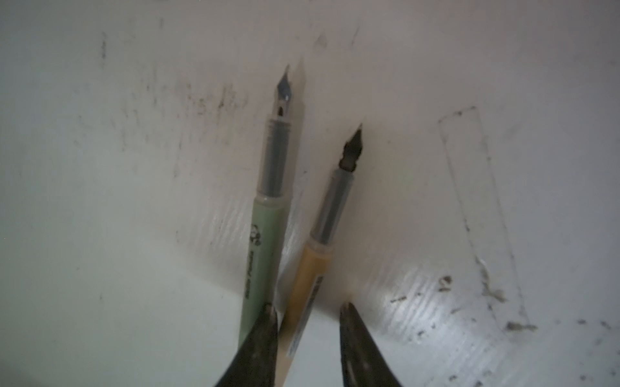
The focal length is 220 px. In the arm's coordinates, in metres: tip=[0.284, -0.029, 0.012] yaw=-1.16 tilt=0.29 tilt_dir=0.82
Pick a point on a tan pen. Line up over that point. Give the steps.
Tan pen: at (315, 265)
Spot straight below the gripper: (309, 314)
Gap right in the image ≈ 0.003 m
Gap up in the image ≈ 0.024 m
Image right, in the arm's axes = (cos(yaw), sin(yaw)) = (cos(-1.16), sin(-1.16)) = (0.399, -0.917)
Image up, in the arm's axes = (-sin(yaw), cos(yaw)) = (0.917, 0.399)
Move = gap right × image right + gap up × image up = 0.003 × (0.399, -0.917) + 0.024 × (0.917, 0.399) = (0.023, 0.007) m
Goal = tip + move = (0.284, -0.029) + (0.023, 0.007) = (0.307, -0.022) m
Distance to move = √(0.023² + 0.007²) = 0.024 m
Lined up to begin with (within 0.02 m)? 0.024 ≥ 0.02, so no
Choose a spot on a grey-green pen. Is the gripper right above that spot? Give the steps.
Grey-green pen: at (269, 214)
Spot straight below the gripper: (309, 314)
Gap right in the image ≈ -0.015 m
Gap up in the image ≈ 0.044 m
Image right, in the arm's axes = (cos(yaw), sin(yaw)) = (cos(-1.16), sin(-1.16)) = (0.399, -0.917)
Image up, in the arm's axes = (-sin(yaw), cos(yaw)) = (0.917, 0.399)
Move = gap right × image right + gap up × image up = -0.015 × (0.399, -0.917) + 0.044 × (0.917, 0.399) = (0.034, 0.031) m
Goal = tip + move = (0.284, -0.029) + (0.034, 0.031) = (0.318, 0.002) m
Distance to move = √(0.034² + 0.031²) = 0.046 m
Lined up (within 0.02 m)? 0.046 ≥ 0.02, so no
